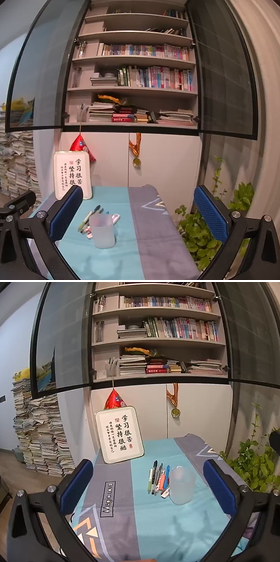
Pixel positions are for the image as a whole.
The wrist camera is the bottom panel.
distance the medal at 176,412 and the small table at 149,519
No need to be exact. approximately 703 mm
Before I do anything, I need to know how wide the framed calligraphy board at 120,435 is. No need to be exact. approximately 192 mm
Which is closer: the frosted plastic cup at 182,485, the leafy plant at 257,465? the frosted plastic cup
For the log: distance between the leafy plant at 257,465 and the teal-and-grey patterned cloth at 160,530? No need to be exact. approximately 699 mm
